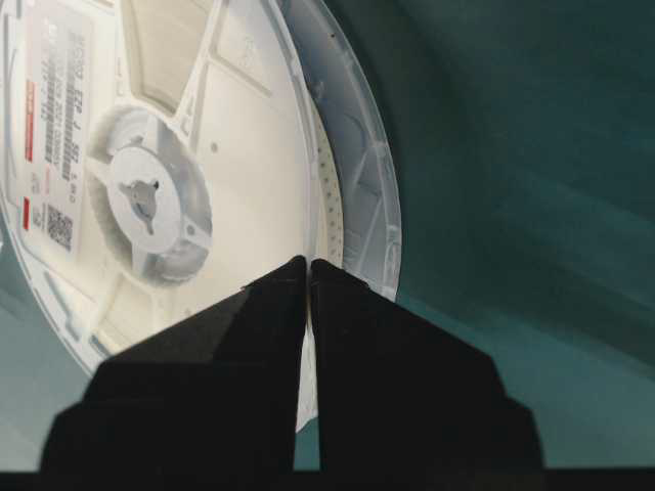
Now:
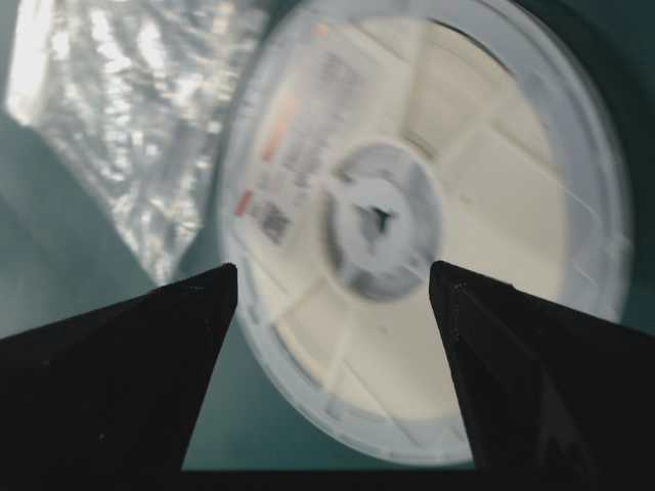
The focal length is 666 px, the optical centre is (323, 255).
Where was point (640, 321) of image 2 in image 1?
[424, 233]
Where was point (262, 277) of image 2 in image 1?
[68, 288]
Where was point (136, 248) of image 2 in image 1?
out of view
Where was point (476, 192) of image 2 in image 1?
[222, 135]
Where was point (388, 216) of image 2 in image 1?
[154, 187]
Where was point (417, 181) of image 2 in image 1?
[166, 140]
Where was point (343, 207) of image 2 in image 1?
[112, 189]
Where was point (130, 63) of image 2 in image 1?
out of view
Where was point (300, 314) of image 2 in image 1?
[113, 318]
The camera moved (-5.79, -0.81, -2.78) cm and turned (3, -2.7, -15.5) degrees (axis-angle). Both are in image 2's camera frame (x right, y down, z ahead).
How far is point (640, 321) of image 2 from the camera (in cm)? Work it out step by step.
Same point in image 1: (424, 233)
Lens distortion: small
Without the rotation = (424, 233) rotated by (-3, 2.7, 15.5) degrees = (454, 300)
Parallax in x = 454 - 640 = -186 px
Pixels from centre = 454 - 323 = 131 px
Depth = (focal length * move right - pixels from centre * move ahead) / parallax = (666 * (-5.79) - 131 * (-2.78)) / (-186) = (-3856.14 - (-364.18)) / (-186) = -3491.96 / (-186) = 18.8 cm
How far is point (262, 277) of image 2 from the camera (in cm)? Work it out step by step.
Same point in image 1: (68, 288)
Lens distortion: small
Without the rotation = (68, 288) rotated by (-3, 2.7, 15.5) degrees = (99, 258)
Parallax in x = 99 - 262 = -163 px
Pixels from centre = 99 - 323 = -224 px
Depth = (focal length * move right - pixels from centre * move ahead) / parallax = (666 * (-5.79) - (-224) * (-2.78)) / (-163) = (-3856.14 - 622.72) / (-163) = -4478.86 / (-163) = 27.5 cm
